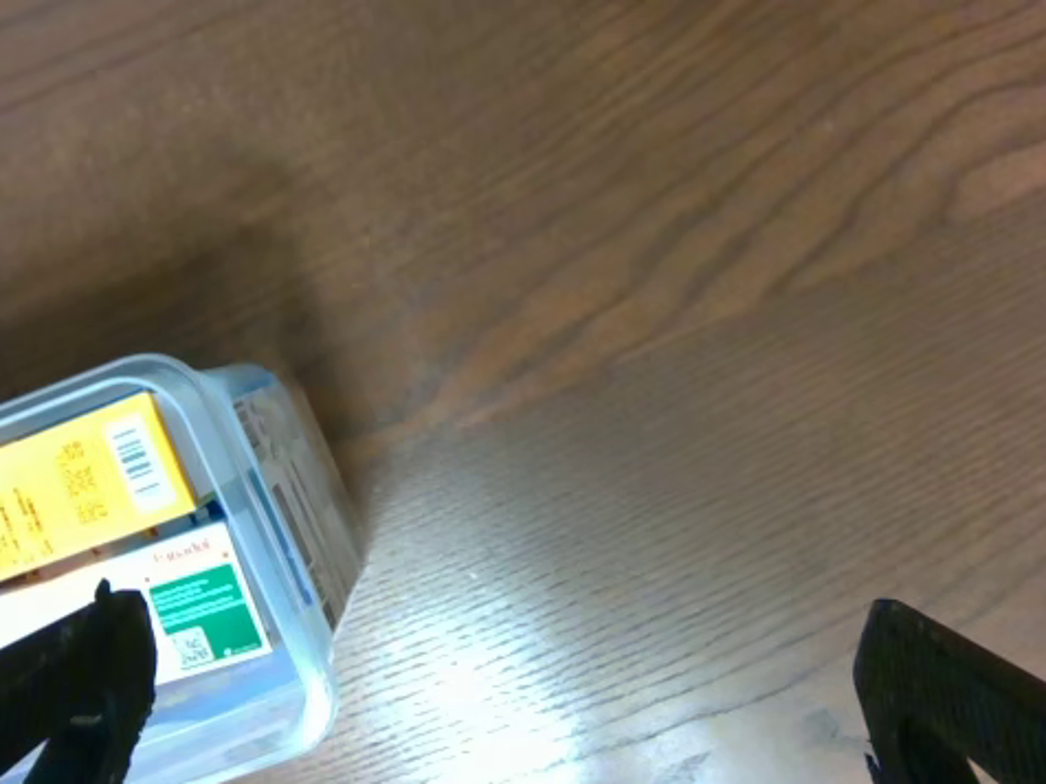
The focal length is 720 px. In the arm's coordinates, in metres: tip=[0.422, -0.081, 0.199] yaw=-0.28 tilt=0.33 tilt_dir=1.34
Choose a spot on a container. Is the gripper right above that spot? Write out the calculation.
Container: pixel (242, 714)
Spot straight below the gripper: (515, 425)
Error right in the picture ≈ -0.098 m
Error up in the picture ≈ -0.098 m
Picture right, in the arm's axes = (cos(yaw), sin(yaw)) = (cos(-0.28), sin(-0.28)) = (0.961, -0.276)
Picture up, in the arm's axes = (-sin(yaw), cos(yaw)) = (0.276, 0.961)
Move = error right * picture right + error up * picture up = -0.098 * (0.961, -0.276) + (-0.098) * (0.276, 0.961) = (-0.121, -0.067) m
Target = tip + move = (0.422, -0.081) + (-0.121, -0.067) = (0.301, -0.148) m
Distance to move = sqrt((-0.121)^2 + (-0.067)^2) = 0.138 m
Lined up (within 0.02 m)? 0.138 >= 0.02, so no
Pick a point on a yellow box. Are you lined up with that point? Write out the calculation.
Yellow box: pixel (82, 484)
Spot straight below the gripper: (515, 425)
Error right in the picture ≈ -0.133 m
Error up in the picture ≈ -0.006 m
Picture right, in the arm's axes = (cos(yaw), sin(yaw)) = (cos(-0.28), sin(-0.28)) = (0.961, -0.276)
Picture up, in the arm's axes = (-sin(yaw), cos(yaw)) = (0.276, 0.961)
Move = error right * picture right + error up * picture up = -0.133 * (0.961, -0.276) + (-0.006) * (0.276, 0.961) = (-0.129, 0.031) m
Target = tip + move = (0.422, -0.081) + (-0.129, 0.031) = (0.293, -0.050) m
Distance to move = sqrt((-0.129)^2 + 0.031^2) = 0.133 m
Lined up (within 0.02 m)? 0.133 >= 0.02, so no
